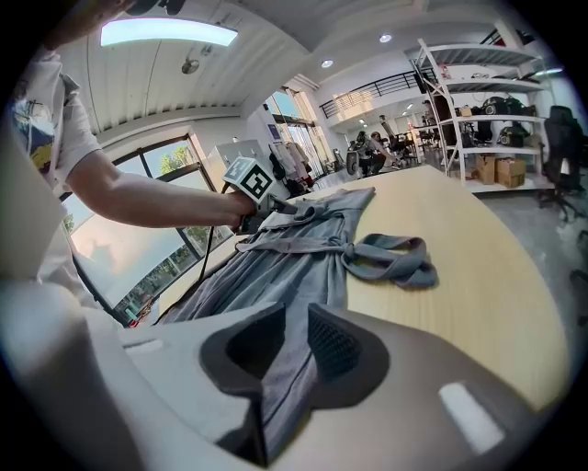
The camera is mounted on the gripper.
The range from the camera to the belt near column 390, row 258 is 161 mm.
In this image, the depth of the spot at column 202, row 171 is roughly 2158 mm.
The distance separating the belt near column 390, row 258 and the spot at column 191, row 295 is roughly 457 mm.
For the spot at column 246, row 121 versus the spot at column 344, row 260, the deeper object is the spot at column 246, row 121.
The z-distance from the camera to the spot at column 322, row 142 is 5488 mm.
